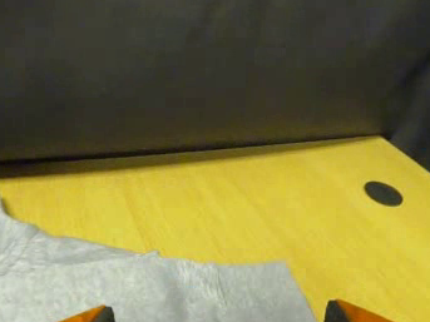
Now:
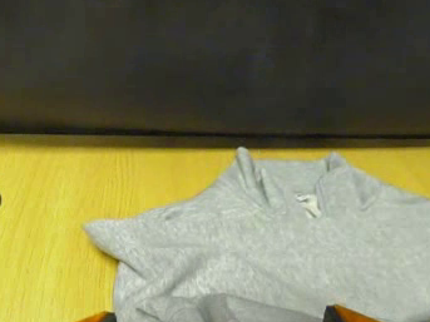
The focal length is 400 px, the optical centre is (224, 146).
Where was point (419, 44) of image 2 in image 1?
[92, 21]
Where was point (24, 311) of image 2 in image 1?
out of view
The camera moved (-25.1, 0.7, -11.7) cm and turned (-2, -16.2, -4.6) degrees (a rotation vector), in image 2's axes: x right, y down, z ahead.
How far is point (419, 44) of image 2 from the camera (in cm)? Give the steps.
In image 1: (92, 21)
Lens distortion: too large to triangulate
Depth ~ 44.0 cm
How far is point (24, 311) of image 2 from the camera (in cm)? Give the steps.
In image 1: out of view, so can't triangulate
Depth ~ 25.2 cm
